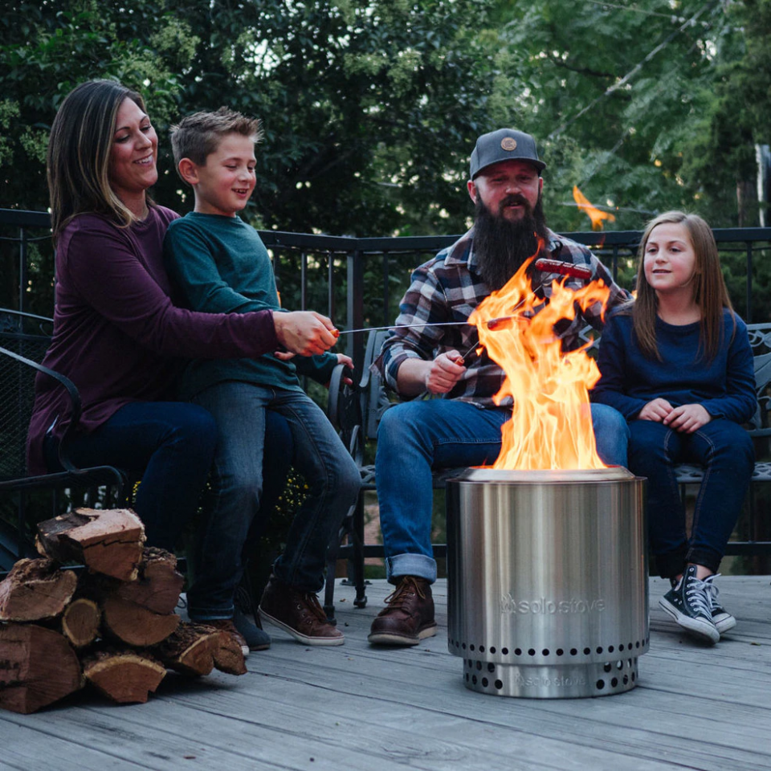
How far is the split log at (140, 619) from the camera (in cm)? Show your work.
Edge pixels: (101, 604), (177, 626)
Real size ~ 16.9 cm
Apparent size = sqrt((177 - 101)**2 + (626 - 604)**2) = 79 px
Focal length ~ 1010 px
Distance from the camera = focal length * real size / apparent size = 1010 * 16.9 / 79 = 216.1 cm
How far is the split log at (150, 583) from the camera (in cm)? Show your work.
Edge pixels: (167, 551), (142, 607)
Real size ~ 13.2 cm
Apparent size = sqrt((167 - 142)**2 + (607 - 551)**2) = 61 px
Distance from the camera = focal length * real size / apparent size = 1010 * 13.2 / 61 = 218.6 cm
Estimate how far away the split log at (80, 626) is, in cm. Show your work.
Edge pixels: (79, 598), (79, 648)
Real size ~ 10.5 cm
Apparent size = 648 - 598 = 50 px
Distance from the camera = focal length * real size / apparent size = 1010 * 10.5 / 50 = 212.1 cm
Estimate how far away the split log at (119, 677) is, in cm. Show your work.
Edge pixels: (83, 674), (166, 672)
Real size ~ 17.4 cm
Apparent size = sqrt((166 - 83)**2 + (674 - 672)**2) = 83 px
Distance from the camera = focal length * real size / apparent size = 1010 * 17.4 / 83 = 211.7 cm
